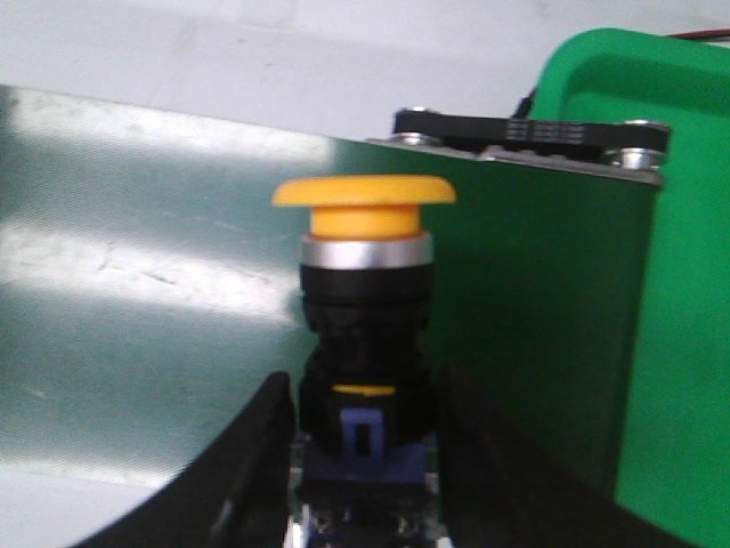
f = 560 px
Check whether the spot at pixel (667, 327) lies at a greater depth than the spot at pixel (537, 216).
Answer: Yes
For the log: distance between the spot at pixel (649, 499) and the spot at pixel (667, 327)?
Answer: Close to 8.9 centimeters.
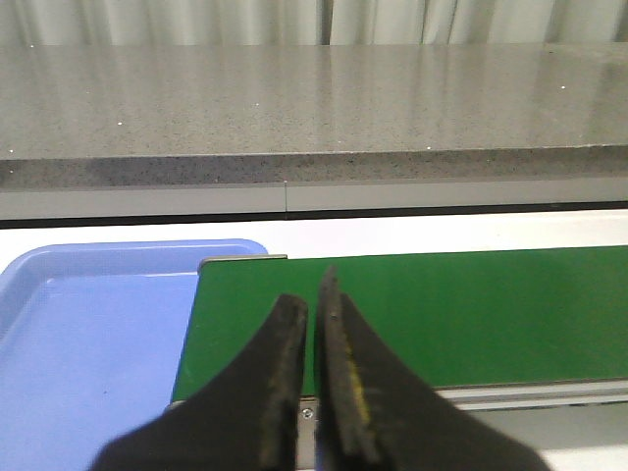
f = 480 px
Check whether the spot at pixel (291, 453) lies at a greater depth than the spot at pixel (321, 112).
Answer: No
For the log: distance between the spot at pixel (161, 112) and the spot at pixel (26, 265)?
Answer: Close to 30.2 centimeters.
